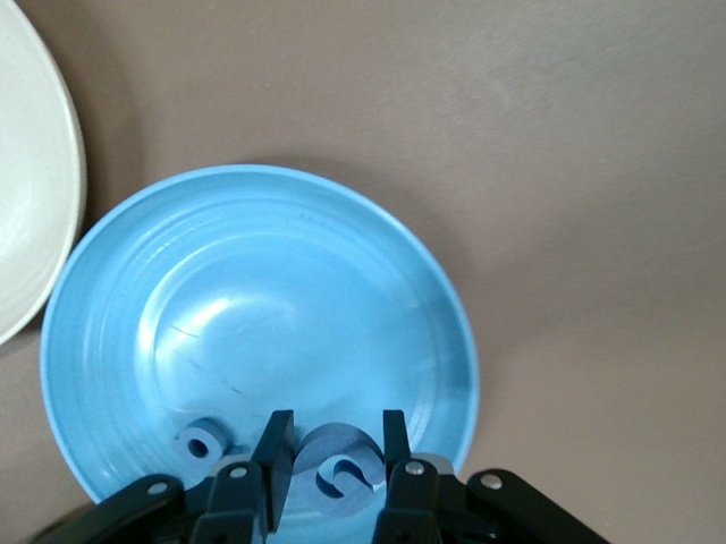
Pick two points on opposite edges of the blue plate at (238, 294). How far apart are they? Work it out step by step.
Real size ≈ 18.7 cm
Edges: (42, 343), (461, 306)
Size in pixels = √((461 - 42)² + (343 - 306)²) = 421 px
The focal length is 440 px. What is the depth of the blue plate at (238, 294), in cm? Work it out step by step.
Depth = focal length · real size / size in pixels = 440 · 18.7 / 421 = 19.5 cm
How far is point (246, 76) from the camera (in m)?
0.200
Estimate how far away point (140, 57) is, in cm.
20.0
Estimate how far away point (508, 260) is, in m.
0.208
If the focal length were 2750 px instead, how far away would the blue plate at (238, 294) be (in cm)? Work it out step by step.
Depth = focal length · real size / size in pixels = 2750 · 18.7 / 421 = 122.1 cm
